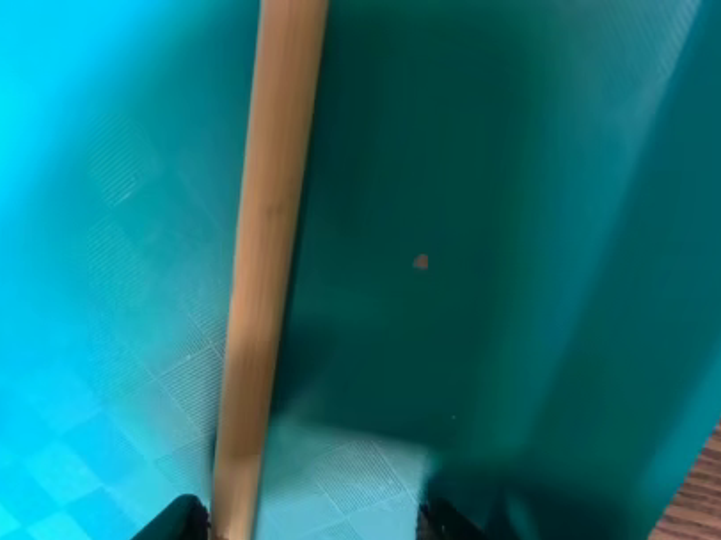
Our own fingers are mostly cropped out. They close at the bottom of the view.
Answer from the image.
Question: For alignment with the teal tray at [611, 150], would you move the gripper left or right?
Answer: right

